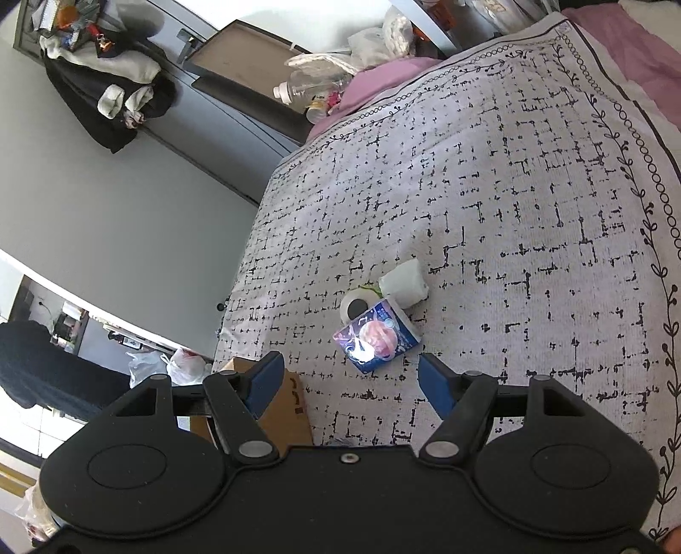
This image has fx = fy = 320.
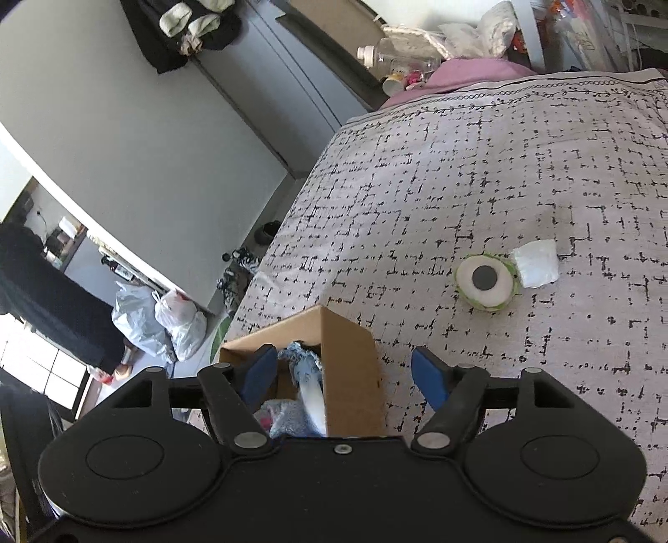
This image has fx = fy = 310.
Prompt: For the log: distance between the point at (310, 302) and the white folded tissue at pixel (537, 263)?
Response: 11.6in

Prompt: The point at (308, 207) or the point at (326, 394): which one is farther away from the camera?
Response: The point at (308, 207)

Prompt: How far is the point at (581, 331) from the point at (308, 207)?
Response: 18.7in

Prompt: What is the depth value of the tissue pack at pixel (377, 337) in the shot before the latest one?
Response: 11.2in

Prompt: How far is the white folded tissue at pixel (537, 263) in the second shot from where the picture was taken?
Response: 9.4in

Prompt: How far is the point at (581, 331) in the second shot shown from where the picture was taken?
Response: 8.1in

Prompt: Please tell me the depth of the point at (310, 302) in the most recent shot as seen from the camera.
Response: 17.0in

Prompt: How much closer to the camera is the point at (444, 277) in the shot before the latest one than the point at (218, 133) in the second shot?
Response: 41.9in

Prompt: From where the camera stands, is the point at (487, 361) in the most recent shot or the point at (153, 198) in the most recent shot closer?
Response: The point at (487, 361) in the most recent shot

